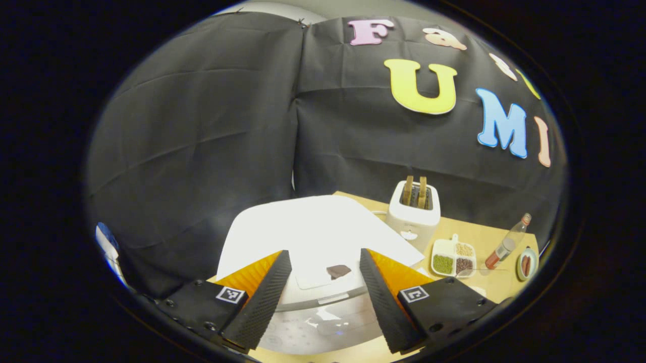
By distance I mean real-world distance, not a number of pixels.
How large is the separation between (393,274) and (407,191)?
0.385 meters

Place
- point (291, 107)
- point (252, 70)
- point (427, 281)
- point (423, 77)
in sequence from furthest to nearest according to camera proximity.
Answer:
point (291, 107) > point (252, 70) > point (423, 77) > point (427, 281)

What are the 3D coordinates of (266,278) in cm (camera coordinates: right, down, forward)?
(-4.1, 7.5, 9.0)

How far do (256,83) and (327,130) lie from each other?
486 mm

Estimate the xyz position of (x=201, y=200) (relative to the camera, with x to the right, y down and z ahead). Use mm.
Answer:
(-596, 87, 610)

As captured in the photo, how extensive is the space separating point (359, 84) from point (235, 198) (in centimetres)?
90.2

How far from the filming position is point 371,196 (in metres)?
0.802

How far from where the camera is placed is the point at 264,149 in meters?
0.793

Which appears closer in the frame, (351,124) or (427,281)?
(427,281)

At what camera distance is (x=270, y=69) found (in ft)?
2.043

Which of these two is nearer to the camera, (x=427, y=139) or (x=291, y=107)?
(x=427, y=139)

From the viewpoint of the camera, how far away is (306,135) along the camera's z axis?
87.2cm

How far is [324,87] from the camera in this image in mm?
708

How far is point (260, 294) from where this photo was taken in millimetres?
70

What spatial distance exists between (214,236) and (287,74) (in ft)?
3.672

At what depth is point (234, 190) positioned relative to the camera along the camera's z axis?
73.3 centimetres

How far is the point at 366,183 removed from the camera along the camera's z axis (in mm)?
792

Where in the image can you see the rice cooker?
(323, 237)
